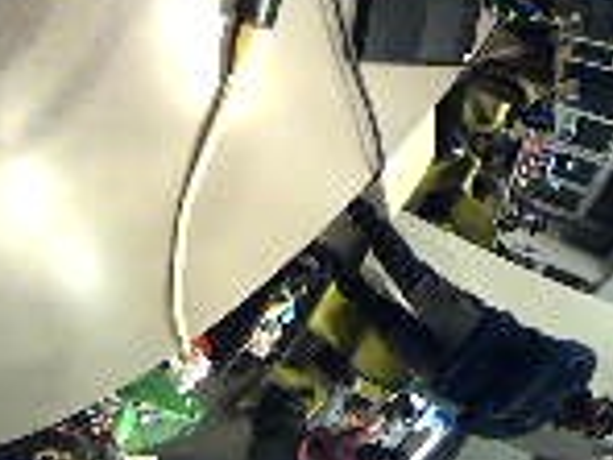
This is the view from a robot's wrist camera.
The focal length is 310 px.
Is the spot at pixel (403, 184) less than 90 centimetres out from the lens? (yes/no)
no
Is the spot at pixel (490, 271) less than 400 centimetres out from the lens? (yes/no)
yes
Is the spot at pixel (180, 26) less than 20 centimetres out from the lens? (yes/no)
yes
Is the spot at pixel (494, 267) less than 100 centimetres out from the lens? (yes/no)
no
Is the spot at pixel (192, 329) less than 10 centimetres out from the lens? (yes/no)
no
